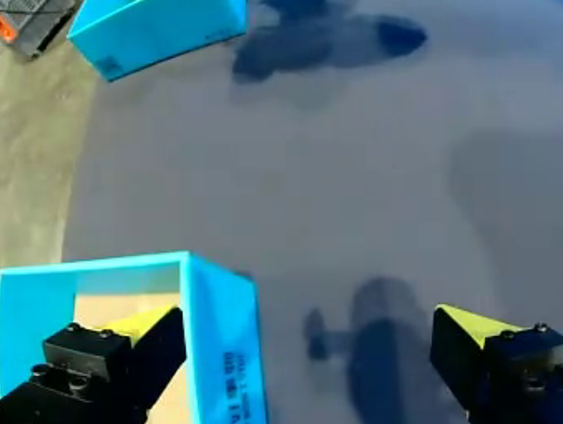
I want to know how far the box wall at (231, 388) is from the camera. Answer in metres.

That's 0.281 m.

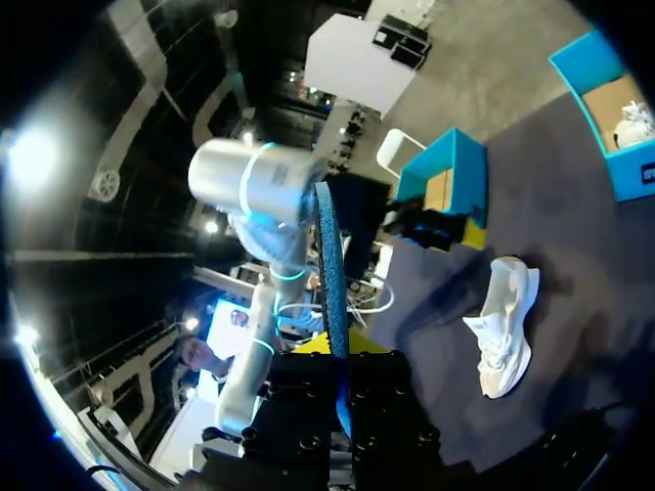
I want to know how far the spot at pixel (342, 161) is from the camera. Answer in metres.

That's 7.035 m.

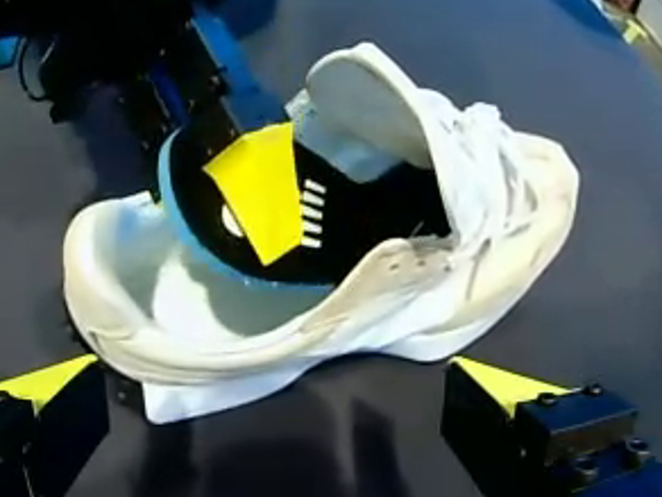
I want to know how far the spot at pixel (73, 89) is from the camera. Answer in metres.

That's 0.162 m.

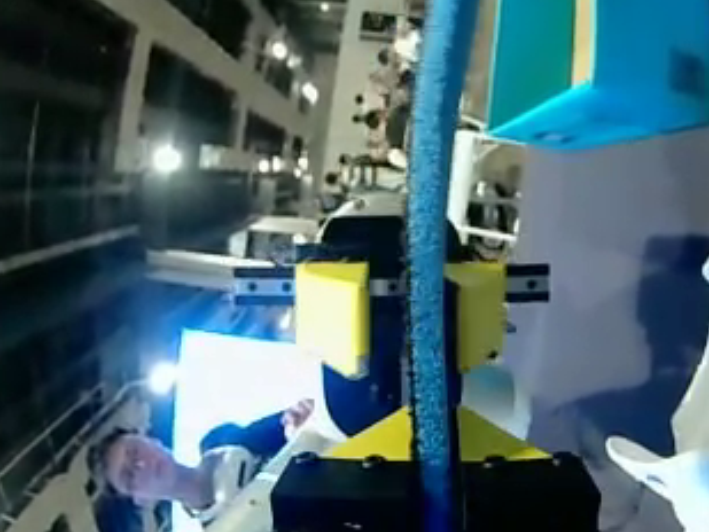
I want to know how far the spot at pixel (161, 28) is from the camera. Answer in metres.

That's 5.910 m.

